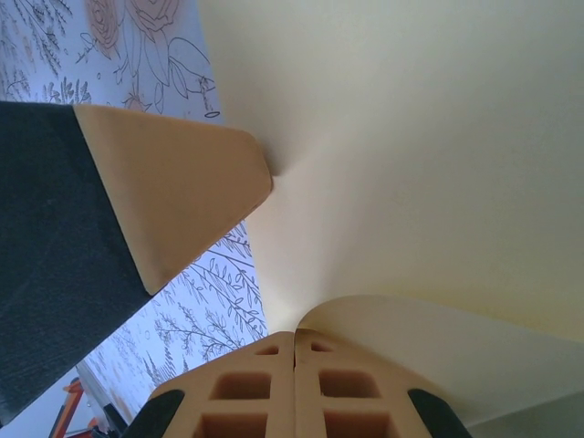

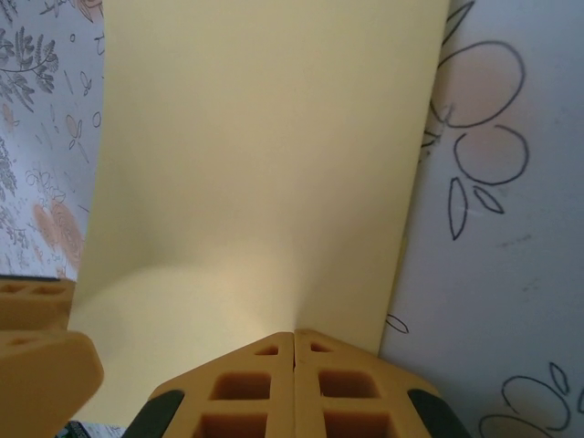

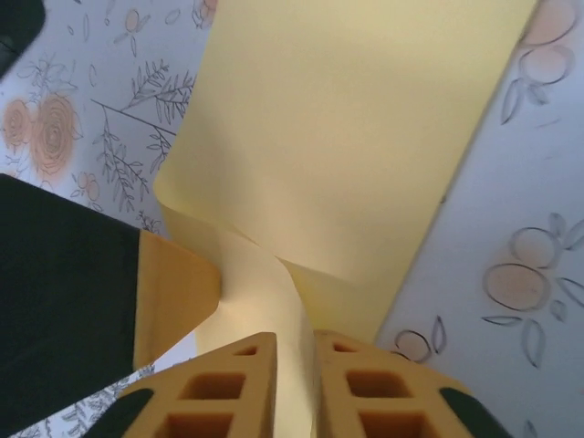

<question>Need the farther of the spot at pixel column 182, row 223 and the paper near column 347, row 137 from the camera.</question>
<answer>The farther one is the spot at pixel column 182, row 223.</answer>
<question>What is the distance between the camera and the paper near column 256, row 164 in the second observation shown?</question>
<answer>Close to 8.1 centimeters.</answer>
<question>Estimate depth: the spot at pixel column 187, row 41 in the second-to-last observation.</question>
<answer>Roughly 8.4 centimeters.</answer>
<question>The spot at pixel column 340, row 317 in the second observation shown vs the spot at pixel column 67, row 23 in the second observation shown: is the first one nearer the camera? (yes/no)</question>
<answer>yes</answer>
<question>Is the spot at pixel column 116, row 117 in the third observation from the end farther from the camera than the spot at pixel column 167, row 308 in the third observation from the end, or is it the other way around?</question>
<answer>That's the spot at pixel column 167, row 308 in the third observation from the end.</answer>
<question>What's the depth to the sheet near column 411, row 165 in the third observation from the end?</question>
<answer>It's 6.6 centimeters away.</answer>
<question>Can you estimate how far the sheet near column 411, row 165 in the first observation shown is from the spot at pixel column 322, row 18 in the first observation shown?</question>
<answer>Around 3.3 centimeters.</answer>
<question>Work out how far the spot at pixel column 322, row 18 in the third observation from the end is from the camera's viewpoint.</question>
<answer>The camera is 6.9 centimeters from the spot at pixel column 322, row 18 in the third observation from the end.</answer>
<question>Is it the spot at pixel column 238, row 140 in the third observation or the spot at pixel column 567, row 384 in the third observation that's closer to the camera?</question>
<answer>Closer: the spot at pixel column 567, row 384 in the third observation</answer>
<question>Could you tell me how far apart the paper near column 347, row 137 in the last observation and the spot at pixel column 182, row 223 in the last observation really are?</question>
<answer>Roughly 7.1 centimeters in a straight line.</answer>
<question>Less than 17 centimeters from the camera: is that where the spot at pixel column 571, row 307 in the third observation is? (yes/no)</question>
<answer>yes</answer>
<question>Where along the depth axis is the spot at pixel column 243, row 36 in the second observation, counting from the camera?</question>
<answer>Roughly 7.3 centimeters.</answer>
